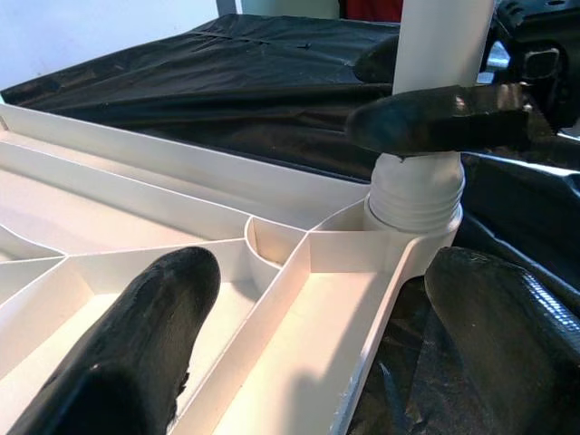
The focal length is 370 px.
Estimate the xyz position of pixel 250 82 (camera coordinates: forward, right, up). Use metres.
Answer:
(0.477, -0.052, 0.182)

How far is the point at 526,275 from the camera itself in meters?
0.074

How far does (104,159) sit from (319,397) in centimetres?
29.0

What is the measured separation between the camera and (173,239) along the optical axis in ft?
0.788

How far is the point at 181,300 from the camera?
7.9 cm

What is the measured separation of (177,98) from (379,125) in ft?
1.145

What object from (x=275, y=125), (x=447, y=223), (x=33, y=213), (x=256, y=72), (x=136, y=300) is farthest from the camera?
(x=256, y=72)

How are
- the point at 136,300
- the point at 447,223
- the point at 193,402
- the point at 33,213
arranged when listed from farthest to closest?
the point at 33,213
the point at 447,223
the point at 193,402
the point at 136,300

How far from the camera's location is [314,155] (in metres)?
0.324

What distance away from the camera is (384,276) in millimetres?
199

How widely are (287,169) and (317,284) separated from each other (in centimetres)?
8.2

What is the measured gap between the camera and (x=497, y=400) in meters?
0.073

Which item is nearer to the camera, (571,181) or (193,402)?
(193,402)

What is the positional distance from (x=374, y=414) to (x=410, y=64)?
0.485ft

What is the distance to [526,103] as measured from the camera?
142 mm

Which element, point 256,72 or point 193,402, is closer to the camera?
point 193,402

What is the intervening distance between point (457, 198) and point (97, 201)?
253 mm

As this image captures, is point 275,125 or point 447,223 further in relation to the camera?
point 275,125

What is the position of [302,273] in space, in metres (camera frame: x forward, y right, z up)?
(0.195, 0.006, -0.028)

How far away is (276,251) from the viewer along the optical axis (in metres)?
0.208

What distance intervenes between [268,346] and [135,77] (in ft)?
1.650

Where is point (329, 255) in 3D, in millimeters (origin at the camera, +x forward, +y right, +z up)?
(198, 21, -19)

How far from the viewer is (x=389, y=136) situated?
0.156m
